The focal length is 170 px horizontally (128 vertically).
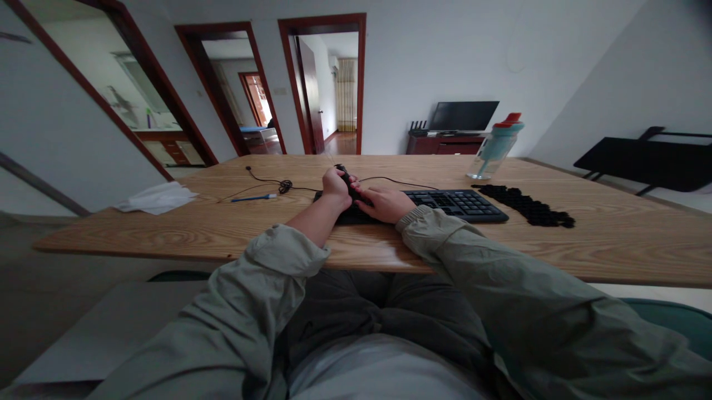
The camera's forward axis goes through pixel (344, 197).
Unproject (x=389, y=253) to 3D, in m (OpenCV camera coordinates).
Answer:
(0.077, 0.126, 0.293)

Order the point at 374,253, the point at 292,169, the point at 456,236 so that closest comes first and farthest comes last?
1. the point at 456,236
2. the point at 374,253
3. the point at 292,169

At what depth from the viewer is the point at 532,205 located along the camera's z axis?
0.410 m

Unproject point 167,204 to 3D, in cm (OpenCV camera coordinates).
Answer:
(-47.0, 2.3, 45.3)

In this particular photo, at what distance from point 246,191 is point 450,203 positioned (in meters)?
0.550

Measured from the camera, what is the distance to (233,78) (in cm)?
458.4

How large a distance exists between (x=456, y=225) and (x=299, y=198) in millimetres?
369

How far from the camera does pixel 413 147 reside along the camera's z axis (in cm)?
223.4

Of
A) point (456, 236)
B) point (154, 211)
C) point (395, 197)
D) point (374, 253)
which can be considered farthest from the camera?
point (154, 211)

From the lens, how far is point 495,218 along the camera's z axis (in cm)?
36.5

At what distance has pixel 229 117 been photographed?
239.7 cm

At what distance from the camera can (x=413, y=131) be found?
2.240 m

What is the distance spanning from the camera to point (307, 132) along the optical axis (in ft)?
8.552

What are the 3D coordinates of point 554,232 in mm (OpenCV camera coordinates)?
(410, 91, 335)

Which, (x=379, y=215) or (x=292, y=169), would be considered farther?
(x=292, y=169)

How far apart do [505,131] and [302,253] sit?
64.5 centimetres

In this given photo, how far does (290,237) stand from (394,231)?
0.196 metres

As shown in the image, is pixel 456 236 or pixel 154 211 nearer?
pixel 456 236

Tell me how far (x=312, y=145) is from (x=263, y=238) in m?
2.890

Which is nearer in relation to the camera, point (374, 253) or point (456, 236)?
point (456, 236)

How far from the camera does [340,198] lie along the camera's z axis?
0.312 m

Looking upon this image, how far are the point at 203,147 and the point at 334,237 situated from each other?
2.835 meters

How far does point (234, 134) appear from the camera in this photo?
2.538 metres
